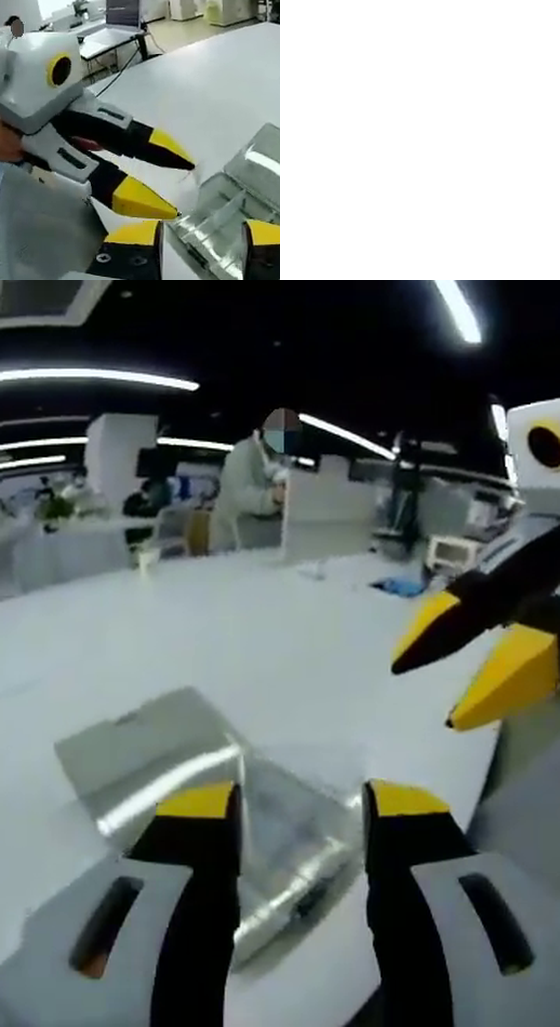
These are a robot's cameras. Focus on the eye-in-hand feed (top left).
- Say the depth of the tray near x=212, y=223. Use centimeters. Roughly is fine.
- 29 cm
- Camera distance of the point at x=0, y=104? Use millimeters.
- 156 mm
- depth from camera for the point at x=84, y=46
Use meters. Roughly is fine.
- 0.92 m
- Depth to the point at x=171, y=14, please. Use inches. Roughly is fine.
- 179 in
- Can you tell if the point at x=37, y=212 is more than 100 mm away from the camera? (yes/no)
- yes
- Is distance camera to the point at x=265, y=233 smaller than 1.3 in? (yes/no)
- no
